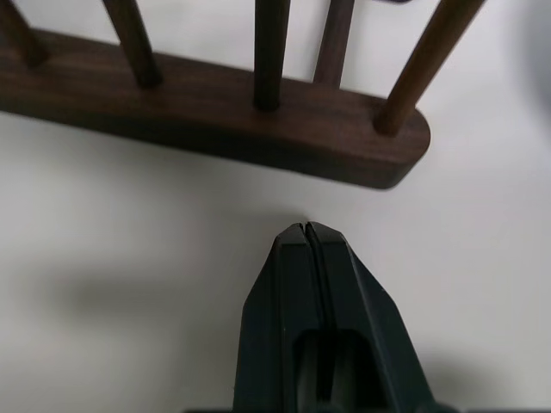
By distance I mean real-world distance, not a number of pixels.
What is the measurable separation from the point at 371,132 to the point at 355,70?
0.040 meters

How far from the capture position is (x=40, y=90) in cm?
10.9

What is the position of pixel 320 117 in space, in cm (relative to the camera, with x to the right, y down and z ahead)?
(1.5, -2.8, 10.6)

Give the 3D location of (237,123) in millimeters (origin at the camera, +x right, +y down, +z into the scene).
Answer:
(-11, -26, 104)

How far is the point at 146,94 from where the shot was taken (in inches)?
4.24

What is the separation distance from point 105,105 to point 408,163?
9.7 cm

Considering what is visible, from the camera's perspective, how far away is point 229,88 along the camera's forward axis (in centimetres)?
10.9

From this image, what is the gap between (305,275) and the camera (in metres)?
0.069

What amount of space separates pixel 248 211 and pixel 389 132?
0.050 m

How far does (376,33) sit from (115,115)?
4.17 inches

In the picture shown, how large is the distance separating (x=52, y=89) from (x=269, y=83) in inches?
2.84

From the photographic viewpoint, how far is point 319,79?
0.401 feet

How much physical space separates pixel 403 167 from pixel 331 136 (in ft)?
0.079

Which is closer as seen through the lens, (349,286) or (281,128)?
(349,286)

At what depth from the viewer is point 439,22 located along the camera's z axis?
0.233 feet

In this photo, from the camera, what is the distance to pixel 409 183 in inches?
4.61

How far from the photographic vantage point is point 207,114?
10.5 centimetres

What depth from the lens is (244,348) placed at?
61 mm

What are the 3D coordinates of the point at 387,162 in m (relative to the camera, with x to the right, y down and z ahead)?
(0.035, -0.014, 0.103)

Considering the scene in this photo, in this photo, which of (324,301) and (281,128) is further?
(281,128)

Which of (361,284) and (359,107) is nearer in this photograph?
(361,284)
